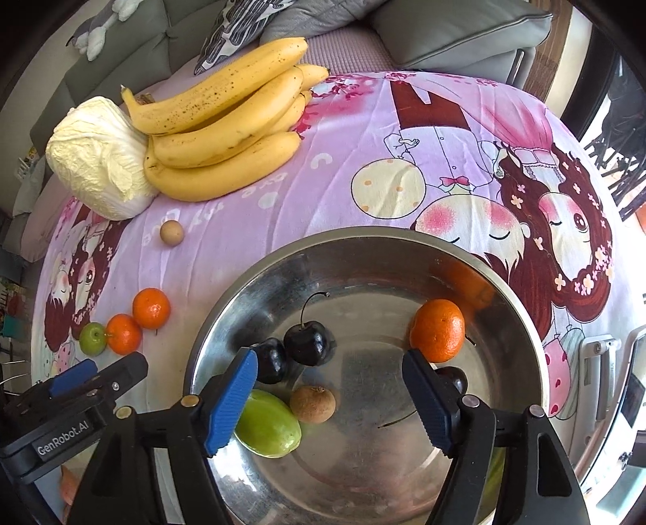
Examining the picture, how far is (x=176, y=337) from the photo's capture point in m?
0.181

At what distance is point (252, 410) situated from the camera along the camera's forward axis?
0.126 m

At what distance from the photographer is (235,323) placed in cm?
15.3

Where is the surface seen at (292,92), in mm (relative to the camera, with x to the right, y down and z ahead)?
(-31, -171, 171)

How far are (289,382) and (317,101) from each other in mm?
305

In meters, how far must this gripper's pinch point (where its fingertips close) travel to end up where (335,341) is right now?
0.031

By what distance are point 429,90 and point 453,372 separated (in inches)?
12.34

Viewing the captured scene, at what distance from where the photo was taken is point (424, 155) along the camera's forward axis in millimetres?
188

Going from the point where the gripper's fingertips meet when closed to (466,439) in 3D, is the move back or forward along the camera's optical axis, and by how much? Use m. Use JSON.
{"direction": "back", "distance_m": 0.078}

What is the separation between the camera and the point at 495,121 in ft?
0.620

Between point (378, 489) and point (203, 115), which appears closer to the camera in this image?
point (378, 489)

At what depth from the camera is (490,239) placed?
15.5cm

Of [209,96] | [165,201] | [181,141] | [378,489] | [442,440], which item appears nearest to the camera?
[442,440]

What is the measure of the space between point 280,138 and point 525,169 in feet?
0.789

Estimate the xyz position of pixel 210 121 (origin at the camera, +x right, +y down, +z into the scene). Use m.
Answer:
(-0.106, -0.148, 0.170)

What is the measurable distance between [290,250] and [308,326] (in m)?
0.047

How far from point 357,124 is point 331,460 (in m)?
0.292

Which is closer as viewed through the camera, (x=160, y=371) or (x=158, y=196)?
(x=160, y=371)

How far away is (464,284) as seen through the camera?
5.32 inches

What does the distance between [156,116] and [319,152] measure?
0.529 feet

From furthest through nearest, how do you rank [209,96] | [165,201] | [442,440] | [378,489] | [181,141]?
[165,201] > [181,141] > [209,96] > [378,489] > [442,440]

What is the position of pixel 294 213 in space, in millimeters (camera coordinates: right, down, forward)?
(-25, -55, 186)

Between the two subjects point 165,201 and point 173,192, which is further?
point 165,201

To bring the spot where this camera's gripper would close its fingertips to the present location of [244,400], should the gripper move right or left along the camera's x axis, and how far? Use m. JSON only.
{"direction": "left", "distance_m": 0.035}

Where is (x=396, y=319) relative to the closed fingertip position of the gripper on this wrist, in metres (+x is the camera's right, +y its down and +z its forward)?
(0.044, -0.014, 0.027)

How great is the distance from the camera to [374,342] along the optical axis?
15.5 centimetres

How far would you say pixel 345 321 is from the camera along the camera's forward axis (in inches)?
6.38
